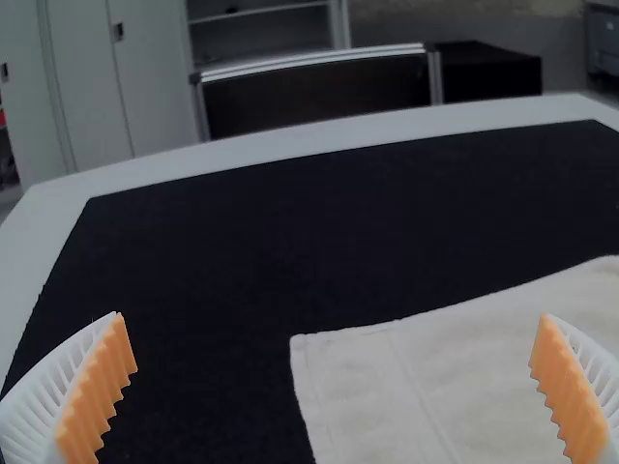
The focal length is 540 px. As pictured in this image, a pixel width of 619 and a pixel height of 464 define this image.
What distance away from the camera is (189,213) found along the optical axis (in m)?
0.715

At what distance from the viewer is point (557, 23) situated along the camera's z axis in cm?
417.9

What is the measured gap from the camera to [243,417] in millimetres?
365

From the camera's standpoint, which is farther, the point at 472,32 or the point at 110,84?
the point at 472,32

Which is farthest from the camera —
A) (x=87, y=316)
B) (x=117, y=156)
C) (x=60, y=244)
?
(x=117, y=156)

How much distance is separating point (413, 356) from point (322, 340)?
78 millimetres

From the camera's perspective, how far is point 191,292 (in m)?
0.527

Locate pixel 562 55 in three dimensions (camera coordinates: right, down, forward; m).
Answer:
(2.124, -1.756, 4.329)

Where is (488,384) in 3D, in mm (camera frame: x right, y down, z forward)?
(111, 105, 366)

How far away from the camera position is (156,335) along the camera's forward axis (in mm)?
464

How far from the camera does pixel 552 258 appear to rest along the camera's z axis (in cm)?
51.2

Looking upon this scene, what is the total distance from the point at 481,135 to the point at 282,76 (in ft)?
2.899

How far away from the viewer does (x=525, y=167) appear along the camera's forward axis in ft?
2.451

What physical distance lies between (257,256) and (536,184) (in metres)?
0.391

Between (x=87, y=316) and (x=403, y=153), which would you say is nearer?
(x=87, y=316)

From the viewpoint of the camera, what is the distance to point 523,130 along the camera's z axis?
0.923 m

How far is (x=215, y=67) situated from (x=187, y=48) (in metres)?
0.410

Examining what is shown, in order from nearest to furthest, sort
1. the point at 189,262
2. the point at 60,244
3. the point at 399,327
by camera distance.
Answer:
1. the point at 399,327
2. the point at 189,262
3. the point at 60,244

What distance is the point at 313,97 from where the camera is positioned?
1652 mm

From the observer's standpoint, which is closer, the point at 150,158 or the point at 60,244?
the point at 60,244

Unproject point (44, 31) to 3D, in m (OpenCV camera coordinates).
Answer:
(-2.110, -1.516, 2.976)

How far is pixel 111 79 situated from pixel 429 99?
255.6 centimetres

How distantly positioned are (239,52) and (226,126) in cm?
241.3
